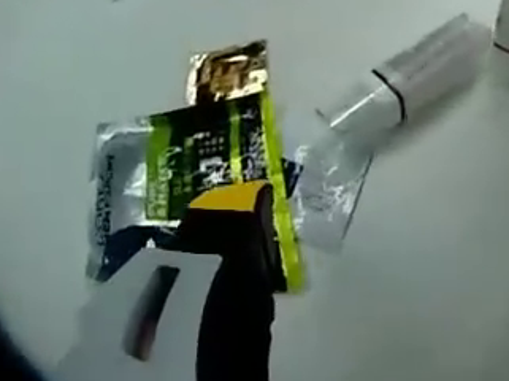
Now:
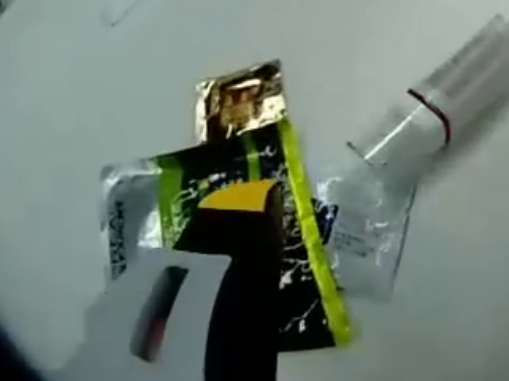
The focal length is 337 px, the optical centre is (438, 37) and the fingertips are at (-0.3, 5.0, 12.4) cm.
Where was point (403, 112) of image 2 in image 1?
[367, 89]
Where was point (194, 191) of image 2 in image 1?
[179, 147]
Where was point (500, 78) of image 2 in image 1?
[456, 68]
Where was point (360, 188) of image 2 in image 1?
[326, 155]
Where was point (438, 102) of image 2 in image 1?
[398, 84]
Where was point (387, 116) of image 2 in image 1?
[352, 91]
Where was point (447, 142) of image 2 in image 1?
[403, 119]
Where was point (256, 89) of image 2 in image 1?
[243, 63]
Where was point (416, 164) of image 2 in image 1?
[374, 136]
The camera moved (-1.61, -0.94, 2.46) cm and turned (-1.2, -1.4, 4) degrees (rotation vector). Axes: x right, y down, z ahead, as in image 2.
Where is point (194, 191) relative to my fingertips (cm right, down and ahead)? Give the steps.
Same point in image 1: (179, 147)
Lens distortion: too large to triangulate
Estimated depth ≈ 13.4 cm
Right of the camera ≈ -13.4 cm
Down from the camera ≈ 8.4 cm
From the fingertips = (right, down, depth) − fingertips = (-13.4, 8.4, 13.4) − (-0.3, 5.0, 12.4) = (-13.1, 3.4, 1.0) cm
Would closing now pinch that exact spot? no
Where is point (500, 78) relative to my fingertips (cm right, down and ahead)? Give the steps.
Same point in image 1: (456, 68)
Lens distortion: small
With the camera's turn undone = (456, 68) rotated by (1.2, 1.4, -4) degrees = (466, 59)
Disparity in x = 466 − 500 = -34 px
Pixels from centre = 466 − 438 = 28 px
Depth = (focal length × move right − pixels from centre × move ahead) ÷ disparity = (337 × (-1.61) − 28 × 2.46) ÷ (-34) = (-542.57 − 68.88) ÷ (-34) = -611.45 ÷ (-34) = 18.0 cm
Right of the camera = (x − centre x) × depth ÷ focal length = (500 − 438) × 18.0 ÷ 337 = 3.3 cm
Down from the camera = (y − centre y) × depth ÷ focal length = (78 − 37) × 18.0 ÷ 337 = 2.2 cm
From the fingertips = (right, down, depth) − fingertips = (3.3, 2.2, 18.0) − (-0.3, 5.0, 12.4) = (3.6, -2.8, 5.6) cm
Would closing now pinch that exact spot? no
